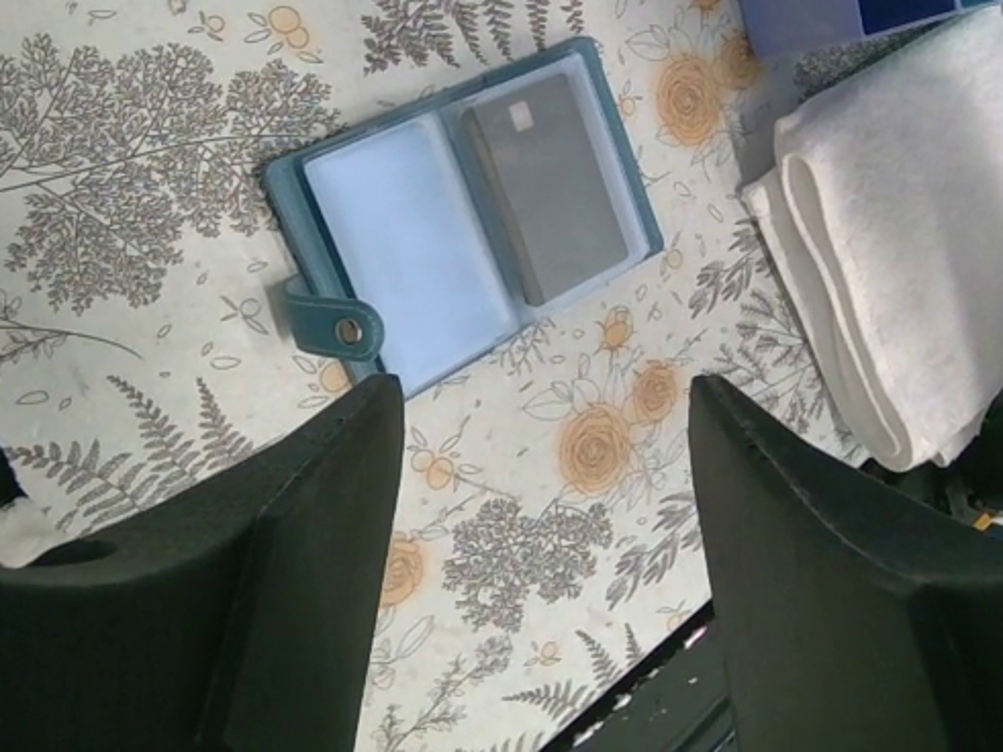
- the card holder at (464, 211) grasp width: 10.1 centimeters.
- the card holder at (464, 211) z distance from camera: 35.0 centimeters.
